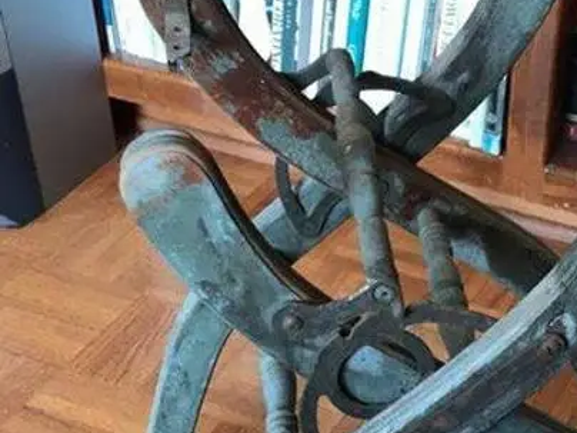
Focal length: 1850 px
**Question:** The turned metal spindle at column 362, row 176 is how far from the camera? [meters] Number only.
**Answer:** 1.37

**Question:** From where this photo was taken, how far away is the antique cast iron stand at column 396, row 355? [meters] Number only.
**Answer:** 1.34

